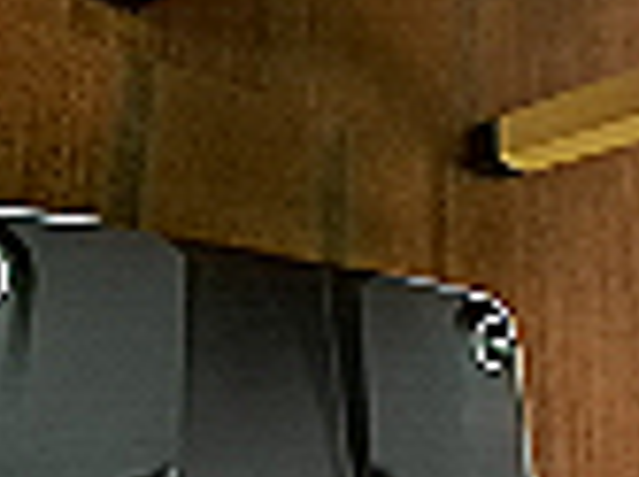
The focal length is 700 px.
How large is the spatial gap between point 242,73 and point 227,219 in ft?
0.719

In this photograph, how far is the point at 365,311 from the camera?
68.6 centimetres

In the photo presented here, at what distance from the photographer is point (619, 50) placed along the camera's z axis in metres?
1.593

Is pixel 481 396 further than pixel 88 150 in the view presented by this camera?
No

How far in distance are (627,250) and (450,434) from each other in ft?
3.180

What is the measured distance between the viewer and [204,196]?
0.931 meters

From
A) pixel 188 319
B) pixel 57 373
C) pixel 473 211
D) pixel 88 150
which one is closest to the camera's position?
pixel 57 373

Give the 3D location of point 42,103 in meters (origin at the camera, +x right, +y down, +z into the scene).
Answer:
(-0.332, -0.162, 0.813)

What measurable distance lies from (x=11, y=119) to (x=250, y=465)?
1.584 ft

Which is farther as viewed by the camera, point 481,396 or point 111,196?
point 111,196

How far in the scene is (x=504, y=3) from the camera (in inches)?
53.99

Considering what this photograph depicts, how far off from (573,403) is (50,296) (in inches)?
42.97

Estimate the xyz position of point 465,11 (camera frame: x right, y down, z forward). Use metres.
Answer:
(0.271, -0.424, 1.304)

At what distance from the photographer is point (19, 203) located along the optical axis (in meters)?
0.779

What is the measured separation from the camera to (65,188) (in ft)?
2.677

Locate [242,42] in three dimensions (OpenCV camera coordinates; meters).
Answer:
(-0.113, -0.287, 1.003)

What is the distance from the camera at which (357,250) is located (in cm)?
107.9

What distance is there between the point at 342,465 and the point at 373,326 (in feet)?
0.429

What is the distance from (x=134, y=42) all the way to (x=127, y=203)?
219mm

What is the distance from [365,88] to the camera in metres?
1.130

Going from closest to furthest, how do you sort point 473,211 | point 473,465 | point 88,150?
1. point 473,465
2. point 88,150
3. point 473,211

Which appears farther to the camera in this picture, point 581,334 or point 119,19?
point 581,334

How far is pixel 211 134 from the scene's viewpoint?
37.45 inches
